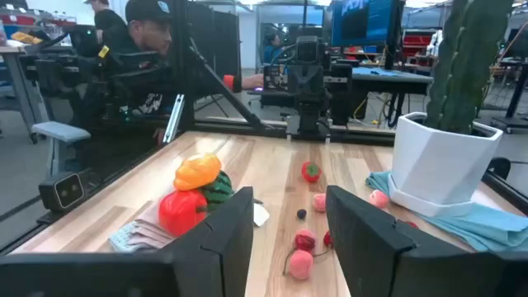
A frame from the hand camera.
Q: How far would my fingertips travel in a straight line to get to the teal cloth at (492, 229)?
(A) 28.4 centimetres
(B) 85.4 centimetres
(C) 41.0 centimetres
(D) 59.2 centimetres
A: C
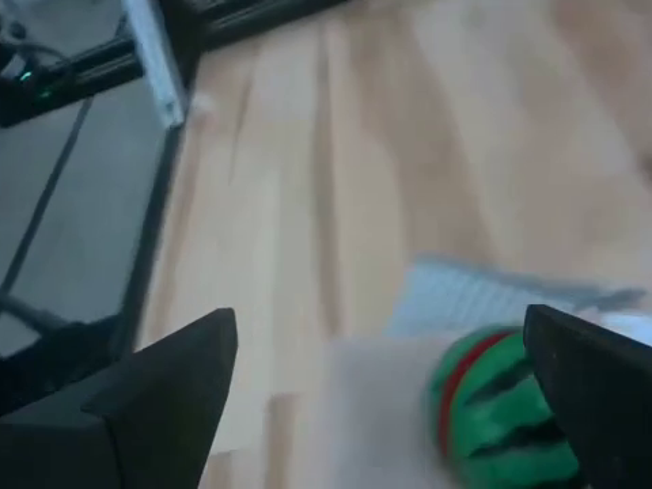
Q: How far would my fingertips travel in a straight line to get to the round green-striped toy watermelon?
(A) 5.4 centimetres
(B) 2.6 centimetres
A: A
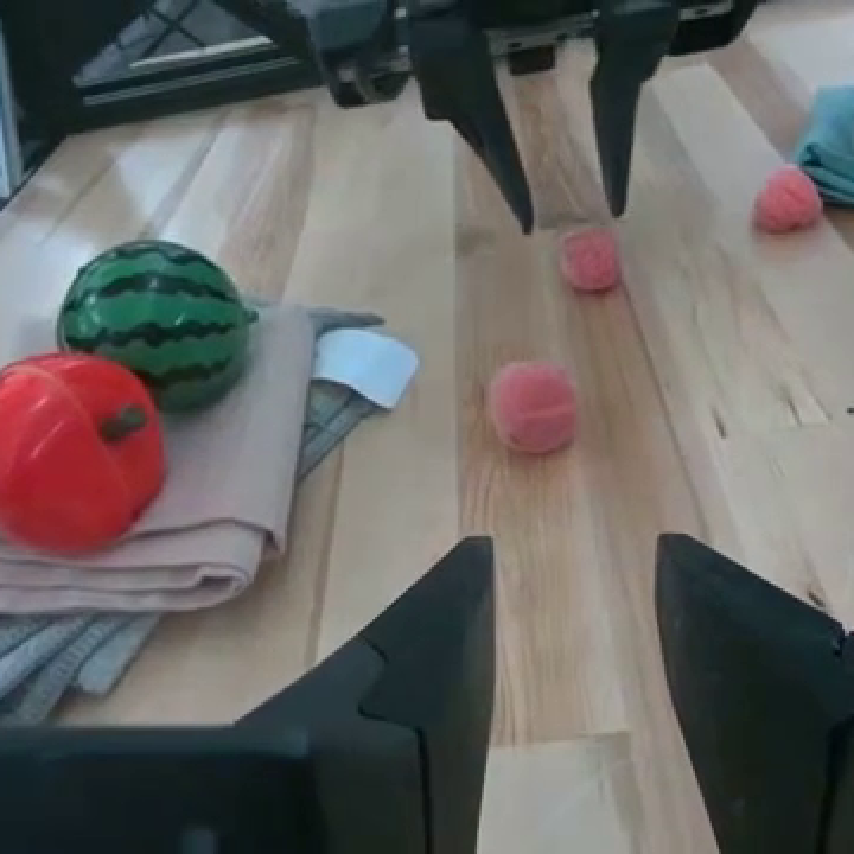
Q: How far would my fingertips travel in a straight line to get to the green striped melon?
(A) 19.7 centimetres
(B) 34.8 centimetres
(C) 61.5 centimetres
A: A
